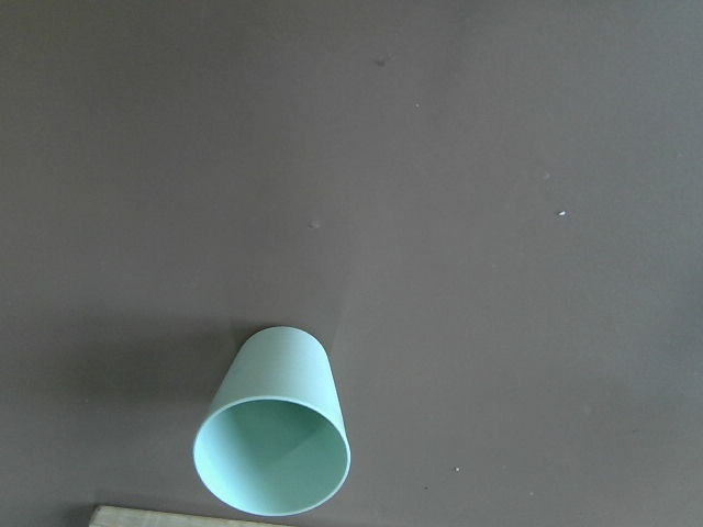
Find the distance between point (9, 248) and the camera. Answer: 285 mm
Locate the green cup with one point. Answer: (276, 440)
